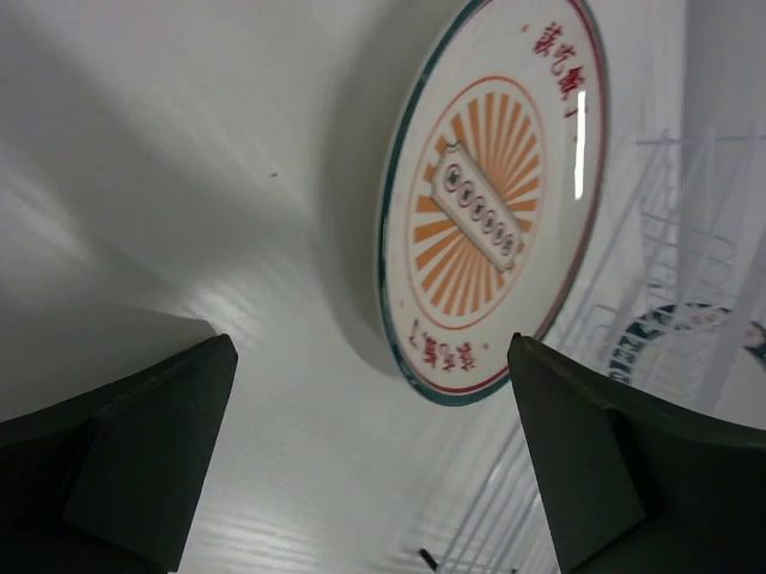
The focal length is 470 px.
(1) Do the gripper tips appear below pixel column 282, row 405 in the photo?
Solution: no
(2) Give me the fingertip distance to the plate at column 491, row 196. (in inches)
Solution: 4.8 in
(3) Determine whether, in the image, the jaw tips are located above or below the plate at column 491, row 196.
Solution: below
